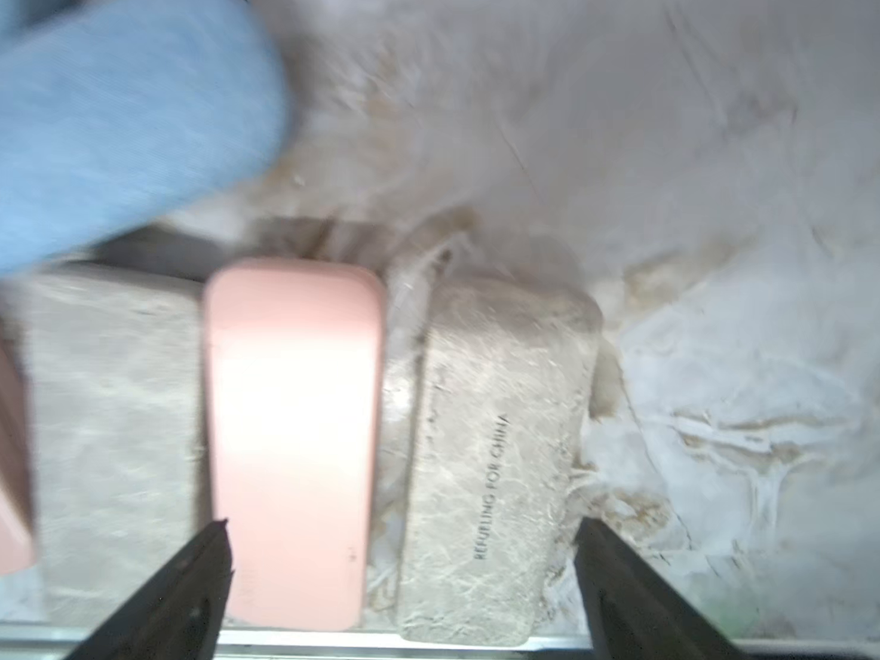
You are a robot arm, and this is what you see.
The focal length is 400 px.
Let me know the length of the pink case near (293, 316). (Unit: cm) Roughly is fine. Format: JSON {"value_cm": 16}
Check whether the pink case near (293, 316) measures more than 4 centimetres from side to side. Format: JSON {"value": true}
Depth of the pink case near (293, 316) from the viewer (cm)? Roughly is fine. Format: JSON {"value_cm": 15}
